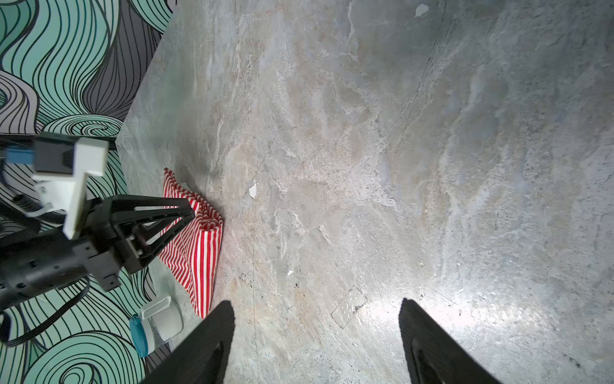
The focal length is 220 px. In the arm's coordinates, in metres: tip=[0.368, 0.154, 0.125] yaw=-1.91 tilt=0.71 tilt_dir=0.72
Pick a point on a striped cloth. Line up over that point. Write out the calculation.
Striped cloth: at (190, 253)
Where the gripper would land: (394, 234)
Error right in the picture ≈ -0.317 m
Error up in the picture ≈ -0.087 m
Picture right, in the arm's axes = (cos(yaw), sin(yaw)) = (cos(-1.91), sin(-1.91)) = (-0.333, -0.943)
Picture up, in the arm's axes = (-sin(yaw), cos(yaw)) = (0.943, -0.333)
Move = error right * picture right + error up * picture up = -0.317 * (-0.333, -0.943) + (-0.087) * (0.943, -0.333) = (0.024, 0.328) m
Goal = tip + move = (0.368, 0.154) + (0.024, 0.328) = (0.392, 0.482) m
Distance to move = sqrt(0.024^2 + 0.328^2) = 0.329 m
Already lined up (within 0.02 m)? 0.329 >= 0.02, so no
